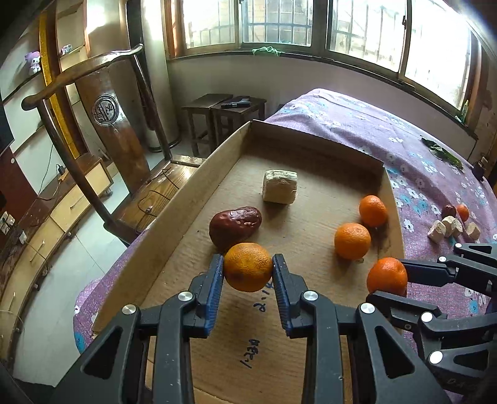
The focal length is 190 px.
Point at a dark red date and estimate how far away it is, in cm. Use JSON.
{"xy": [234, 225], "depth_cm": 14.7}
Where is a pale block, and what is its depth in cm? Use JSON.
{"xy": [280, 186], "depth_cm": 17.3}
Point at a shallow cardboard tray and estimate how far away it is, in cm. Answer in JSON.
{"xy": [310, 151], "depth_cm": 24.7}
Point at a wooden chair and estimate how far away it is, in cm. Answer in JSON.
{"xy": [118, 124], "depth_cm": 45.6}
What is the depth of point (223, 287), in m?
0.141
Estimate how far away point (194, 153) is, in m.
1.580
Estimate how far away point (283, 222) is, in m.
0.184
